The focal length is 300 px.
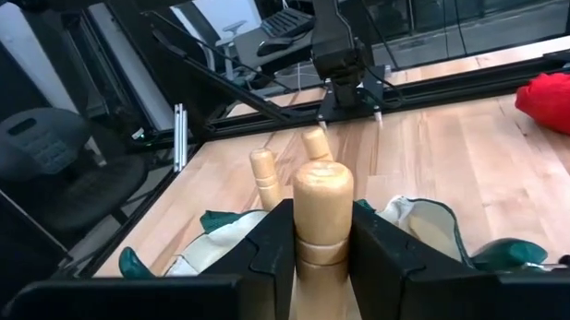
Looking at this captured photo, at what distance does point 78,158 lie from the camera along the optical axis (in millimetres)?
1667

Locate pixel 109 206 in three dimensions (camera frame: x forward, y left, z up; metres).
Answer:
(1.338, 0.776, -0.205)

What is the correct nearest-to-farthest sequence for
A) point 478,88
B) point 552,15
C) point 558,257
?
point 558,257, point 478,88, point 552,15

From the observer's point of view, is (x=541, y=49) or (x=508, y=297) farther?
(x=541, y=49)

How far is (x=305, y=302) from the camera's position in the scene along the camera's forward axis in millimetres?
93

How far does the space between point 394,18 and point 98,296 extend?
154.48 inches

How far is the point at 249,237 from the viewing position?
0.074m

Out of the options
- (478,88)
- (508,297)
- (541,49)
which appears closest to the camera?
(508,297)

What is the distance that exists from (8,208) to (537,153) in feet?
8.022

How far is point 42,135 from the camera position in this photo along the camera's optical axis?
1443 millimetres

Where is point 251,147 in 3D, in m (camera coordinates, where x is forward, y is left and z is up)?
(0.635, 0.070, 0.027)

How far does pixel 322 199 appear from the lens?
78 mm

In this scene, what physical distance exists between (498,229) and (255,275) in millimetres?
335

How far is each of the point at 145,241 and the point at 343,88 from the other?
43.5 centimetres

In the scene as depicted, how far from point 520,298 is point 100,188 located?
1686mm

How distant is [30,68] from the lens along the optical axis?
7.298ft

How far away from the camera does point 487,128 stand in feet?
1.402

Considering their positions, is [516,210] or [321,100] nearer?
[516,210]

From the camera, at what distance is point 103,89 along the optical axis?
76.0 centimetres

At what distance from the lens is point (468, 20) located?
130.67 inches

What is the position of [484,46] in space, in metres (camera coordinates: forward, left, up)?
(2.729, -1.873, 1.066)

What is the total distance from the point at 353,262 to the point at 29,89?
2.710 meters

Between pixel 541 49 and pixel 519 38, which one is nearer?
pixel 541 49
